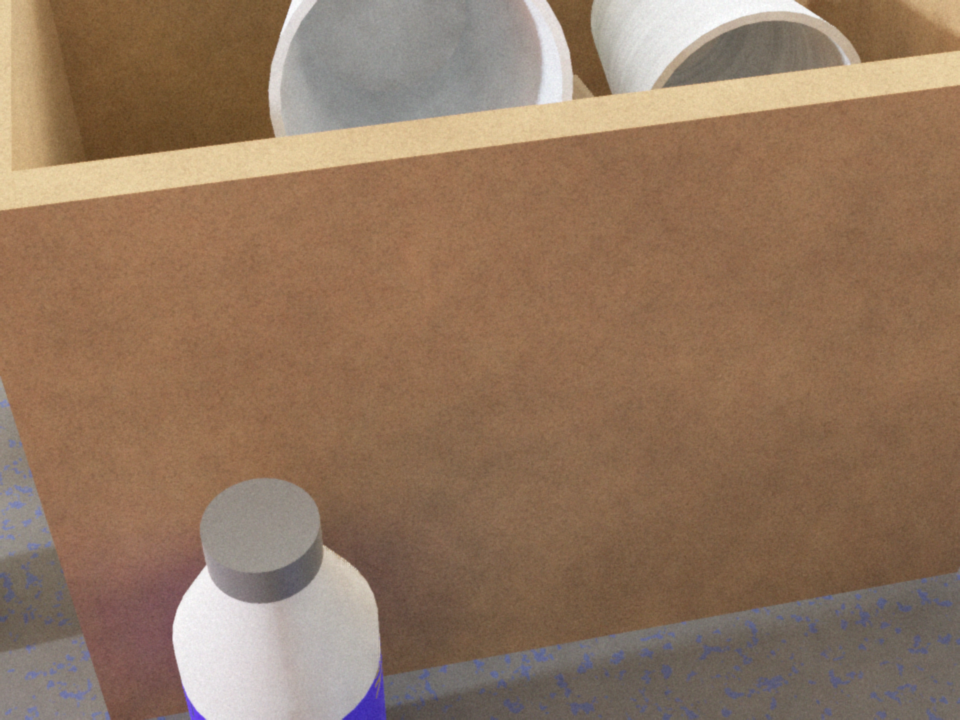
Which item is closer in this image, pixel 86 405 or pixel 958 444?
pixel 86 405

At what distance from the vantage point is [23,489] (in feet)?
1.89

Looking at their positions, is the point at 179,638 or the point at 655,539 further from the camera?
the point at 655,539

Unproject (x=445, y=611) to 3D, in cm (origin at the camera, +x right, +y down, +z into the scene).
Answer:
(-1.1, 8.2, 50.0)

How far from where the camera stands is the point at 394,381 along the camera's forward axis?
0.42 metres

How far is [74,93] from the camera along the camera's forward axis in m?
0.55

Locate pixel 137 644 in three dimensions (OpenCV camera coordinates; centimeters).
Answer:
(-10.7, 8.9, 47.7)

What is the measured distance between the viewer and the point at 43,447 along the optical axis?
407 millimetres

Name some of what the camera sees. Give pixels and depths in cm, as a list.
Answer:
- bottle (276, 616): 38.8 cm

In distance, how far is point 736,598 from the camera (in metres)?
0.53

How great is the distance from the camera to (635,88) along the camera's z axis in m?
0.45

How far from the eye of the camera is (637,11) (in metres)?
0.47

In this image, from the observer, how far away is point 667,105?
0.38 metres

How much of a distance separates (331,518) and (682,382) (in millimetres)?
111

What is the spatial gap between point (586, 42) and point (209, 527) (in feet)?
0.91

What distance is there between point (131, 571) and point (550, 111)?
188mm

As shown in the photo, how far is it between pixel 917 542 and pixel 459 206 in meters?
0.24

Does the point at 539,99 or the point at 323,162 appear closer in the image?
the point at 323,162
